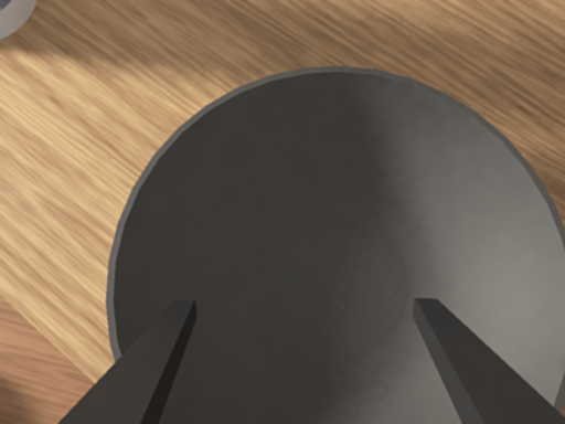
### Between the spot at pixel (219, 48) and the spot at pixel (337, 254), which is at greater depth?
My answer is the spot at pixel (219, 48).

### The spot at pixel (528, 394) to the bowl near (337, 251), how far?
roughly 4.7 inches

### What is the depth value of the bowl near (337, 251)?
The depth is 8.0 inches.

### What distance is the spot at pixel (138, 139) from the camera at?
8.9 inches, roughly.

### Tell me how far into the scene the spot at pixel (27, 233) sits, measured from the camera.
Looks like 8.5 inches.

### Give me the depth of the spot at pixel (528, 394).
Depth: 3.5 inches.

